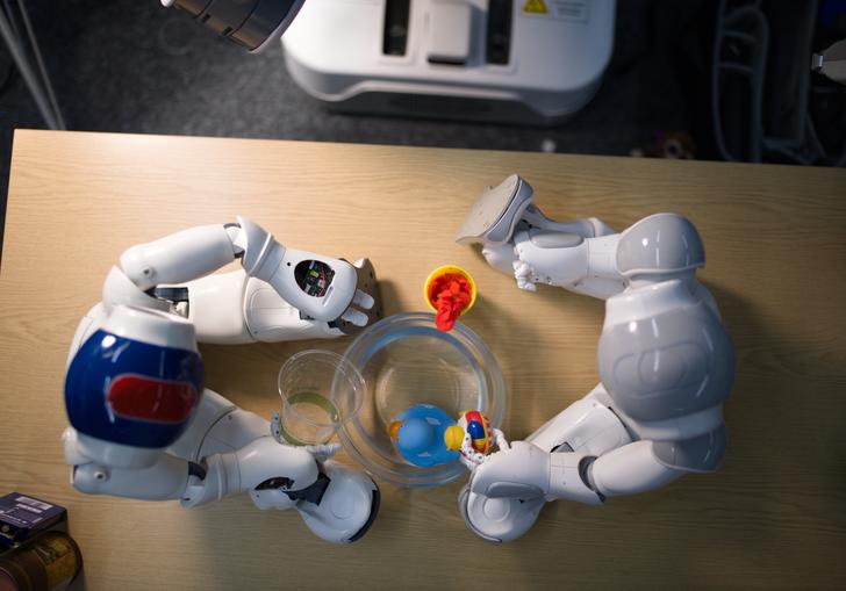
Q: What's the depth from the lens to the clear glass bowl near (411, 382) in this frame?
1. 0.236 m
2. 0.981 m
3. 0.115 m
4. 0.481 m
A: 2. 0.981 m
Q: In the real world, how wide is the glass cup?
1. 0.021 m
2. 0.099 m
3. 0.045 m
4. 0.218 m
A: 2. 0.099 m
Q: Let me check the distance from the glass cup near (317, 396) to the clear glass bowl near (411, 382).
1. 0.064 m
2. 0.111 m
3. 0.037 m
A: 2. 0.111 m
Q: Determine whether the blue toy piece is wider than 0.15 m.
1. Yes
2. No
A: 2. No
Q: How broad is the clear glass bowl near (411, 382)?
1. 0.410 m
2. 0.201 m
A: 2. 0.201 m
